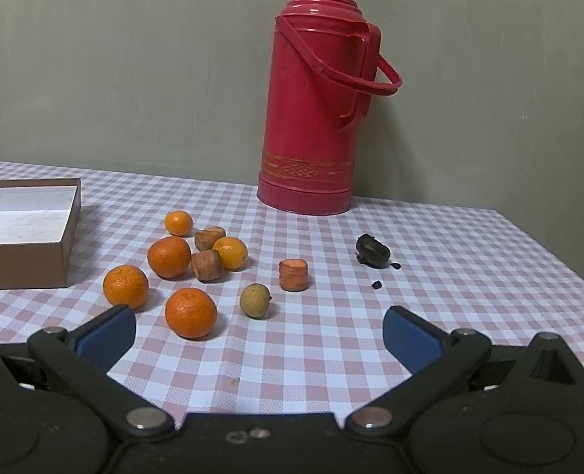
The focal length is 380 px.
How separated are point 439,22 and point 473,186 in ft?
1.074

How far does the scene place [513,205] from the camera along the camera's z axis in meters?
0.723

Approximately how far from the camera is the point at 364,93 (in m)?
0.485

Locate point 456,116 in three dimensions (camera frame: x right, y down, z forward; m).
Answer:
(0.319, -0.224, 0.658)

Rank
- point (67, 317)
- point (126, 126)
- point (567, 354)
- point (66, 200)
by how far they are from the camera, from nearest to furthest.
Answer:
point (567, 354) < point (67, 317) < point (66, 200) < point (126, 126)

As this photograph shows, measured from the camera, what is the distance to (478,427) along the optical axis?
5.2 cm

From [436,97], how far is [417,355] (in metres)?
0.654

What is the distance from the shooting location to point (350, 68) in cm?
49.7

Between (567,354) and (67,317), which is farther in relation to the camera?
(67,317)

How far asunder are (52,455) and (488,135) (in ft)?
2.604

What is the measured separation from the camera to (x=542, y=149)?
677 millimetres

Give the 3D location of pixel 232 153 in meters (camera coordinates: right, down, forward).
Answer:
(-0.108, -0.154, 0.688)

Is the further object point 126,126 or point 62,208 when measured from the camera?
point 126,126

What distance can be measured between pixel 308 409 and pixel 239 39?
605mm

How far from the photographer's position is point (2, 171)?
579 millimetres

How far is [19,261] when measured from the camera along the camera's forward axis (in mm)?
275

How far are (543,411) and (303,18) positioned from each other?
530 mm

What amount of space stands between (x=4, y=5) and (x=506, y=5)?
3.501ft

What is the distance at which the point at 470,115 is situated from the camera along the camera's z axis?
656 mm

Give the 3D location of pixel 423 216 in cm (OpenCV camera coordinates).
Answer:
(22.3, -3.2, 62.4)

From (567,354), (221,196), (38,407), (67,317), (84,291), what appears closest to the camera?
(38,407)

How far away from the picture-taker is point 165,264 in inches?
13.29

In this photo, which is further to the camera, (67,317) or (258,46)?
(258,46)
